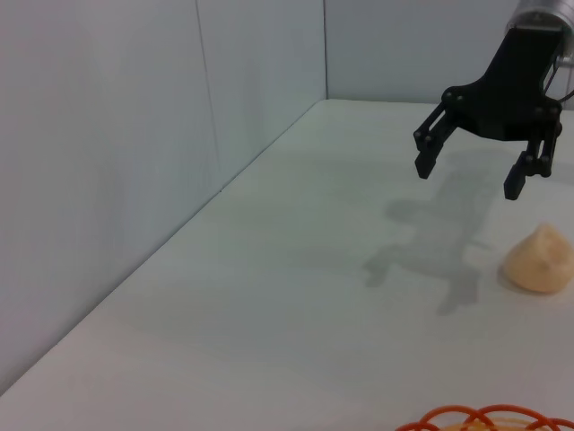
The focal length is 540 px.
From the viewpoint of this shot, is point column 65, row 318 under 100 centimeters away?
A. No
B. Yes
B. Yes
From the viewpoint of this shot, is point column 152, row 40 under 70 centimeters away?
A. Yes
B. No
A. Yes
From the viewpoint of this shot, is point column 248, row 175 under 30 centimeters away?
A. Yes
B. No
B. No
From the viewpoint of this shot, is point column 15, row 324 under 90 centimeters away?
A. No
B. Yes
B. Yes
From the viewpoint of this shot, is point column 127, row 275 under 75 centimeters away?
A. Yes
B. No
A. Yes
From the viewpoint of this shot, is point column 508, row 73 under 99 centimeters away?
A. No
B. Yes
B. Yes
